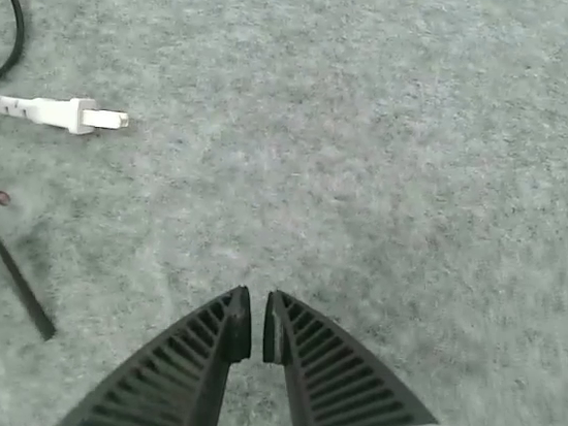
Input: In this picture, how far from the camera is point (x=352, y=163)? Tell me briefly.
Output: Roughly 21.4 centimeters from the viewpoint.
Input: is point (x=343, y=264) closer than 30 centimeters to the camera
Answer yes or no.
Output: yes
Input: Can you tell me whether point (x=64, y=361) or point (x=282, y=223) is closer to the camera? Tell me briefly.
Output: Point (x=64, y=361) is closest.
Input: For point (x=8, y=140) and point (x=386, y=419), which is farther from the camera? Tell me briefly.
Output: That would be point (x=8, y=140).
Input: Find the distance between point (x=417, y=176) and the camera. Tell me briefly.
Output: It's roughly 21.8 centimeters from the lens.
